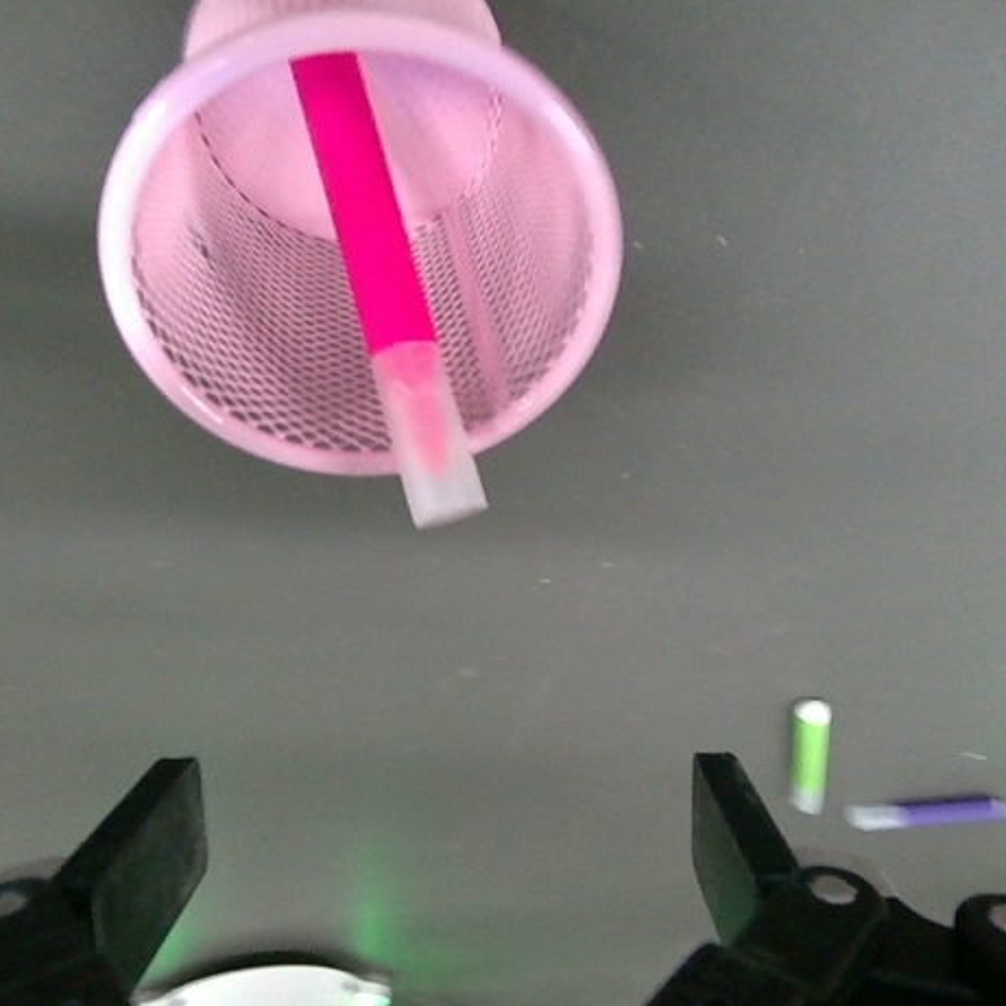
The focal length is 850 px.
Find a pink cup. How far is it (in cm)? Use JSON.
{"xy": [228, 295], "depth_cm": 19.3}
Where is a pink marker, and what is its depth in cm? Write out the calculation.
Location: (437, 465)
Edge pixels: (355, 295), (418, 277)
Apparent span = √((418 − 355)² + (295 − 277)²) = 66 px
Real span ≈ 1.2 cm
Depth = focal length × real span ÷ apparent span = 850 × 1.2 ÷ 66 = 15.5 cm
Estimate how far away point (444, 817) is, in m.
0.507
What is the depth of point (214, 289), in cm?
19.1
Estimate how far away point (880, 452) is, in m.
0.348
